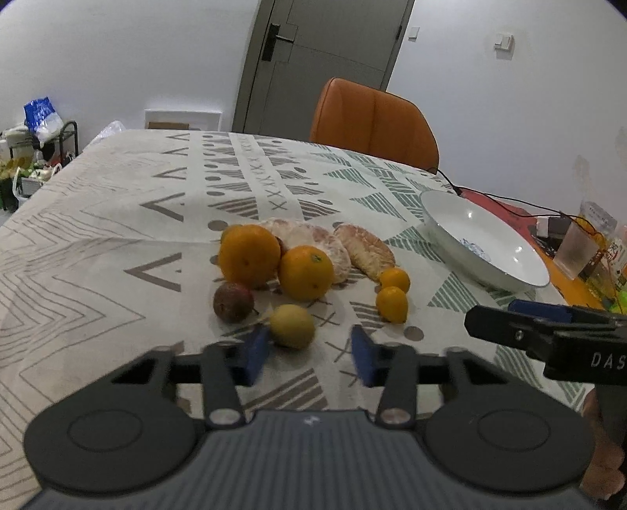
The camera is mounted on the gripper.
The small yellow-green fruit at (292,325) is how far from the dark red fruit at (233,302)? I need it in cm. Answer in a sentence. The dark red fruit at (233,302) and the small yellow-green fruit at (292,325) are 3.7 cm apart.
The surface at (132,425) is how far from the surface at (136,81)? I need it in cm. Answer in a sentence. The surface at (136,81) and the surface at (132,425) are 182.8 cm apart.
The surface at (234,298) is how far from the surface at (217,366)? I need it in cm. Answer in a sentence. The surface at (217,366) and the surface at (234,298) are 8.6 cm apart.
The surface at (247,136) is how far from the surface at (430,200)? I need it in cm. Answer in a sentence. The surface at (430,200) and the surface at (247,136) are 34.3 cm apart.
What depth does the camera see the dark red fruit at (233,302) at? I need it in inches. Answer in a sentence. Along the camera's viewing axis, the dark red fruit at (233,302) is 6.5 in out.
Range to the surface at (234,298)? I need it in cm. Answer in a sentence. Seen from the camera, the surface at (234,298) lies at a depth of 16.7 cm.
